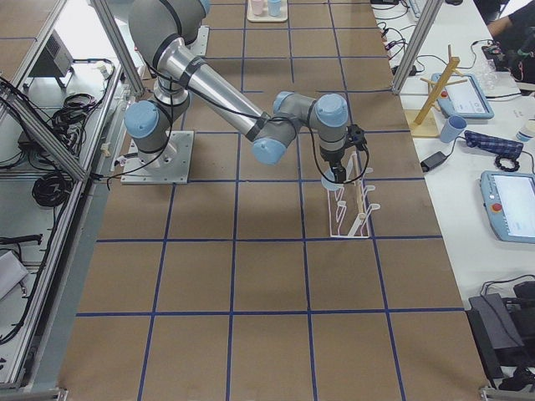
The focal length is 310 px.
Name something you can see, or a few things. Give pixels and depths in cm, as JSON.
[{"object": "black power adapter", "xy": [432, 161], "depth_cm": 128.3}, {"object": "aluminium frame post", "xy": [422, 29], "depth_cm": 114.2}, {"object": "wooden mug tree stand", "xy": [425, 122], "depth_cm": 140.1}, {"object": "blue plaid pencil case", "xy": [478, 141], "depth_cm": 131.4}]
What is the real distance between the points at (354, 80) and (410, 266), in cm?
89.0
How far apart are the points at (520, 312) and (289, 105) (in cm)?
91.7
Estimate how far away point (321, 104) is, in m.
0.751
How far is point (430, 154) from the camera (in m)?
1.323
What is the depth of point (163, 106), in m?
1.067
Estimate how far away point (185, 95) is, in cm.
108.2
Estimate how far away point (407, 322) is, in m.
0.927
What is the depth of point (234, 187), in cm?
116.4
